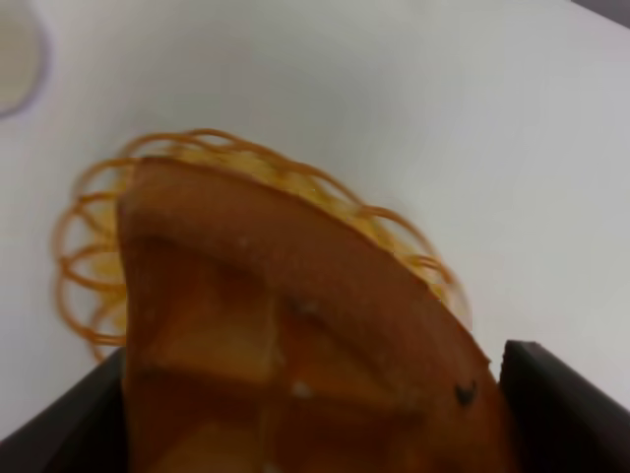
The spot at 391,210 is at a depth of 28.1 cm.
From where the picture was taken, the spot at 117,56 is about 30.1 cm away.
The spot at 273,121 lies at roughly 29.0 cm from the camera.
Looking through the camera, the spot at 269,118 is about 29.0 cm away.
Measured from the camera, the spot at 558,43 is 28.0 cm away.
